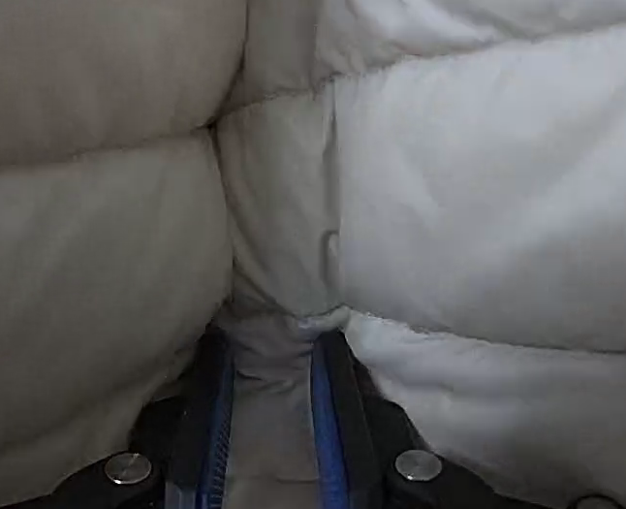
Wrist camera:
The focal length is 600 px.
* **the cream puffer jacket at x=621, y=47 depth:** 7.1cm
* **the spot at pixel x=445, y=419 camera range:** 9.9cm
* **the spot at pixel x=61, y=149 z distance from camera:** 8.3cm
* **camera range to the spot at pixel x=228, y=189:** 12.0cm
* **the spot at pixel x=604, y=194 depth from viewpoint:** 7.4cm
